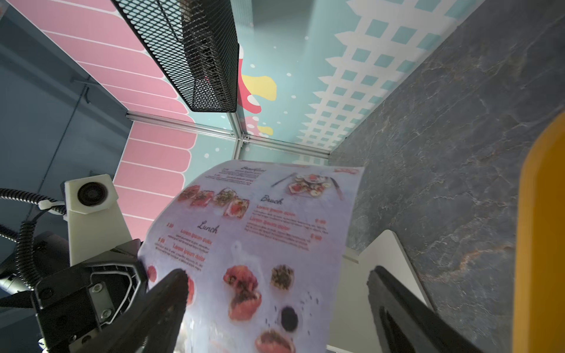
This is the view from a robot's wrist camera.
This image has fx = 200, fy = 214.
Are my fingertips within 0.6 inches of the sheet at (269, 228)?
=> nope
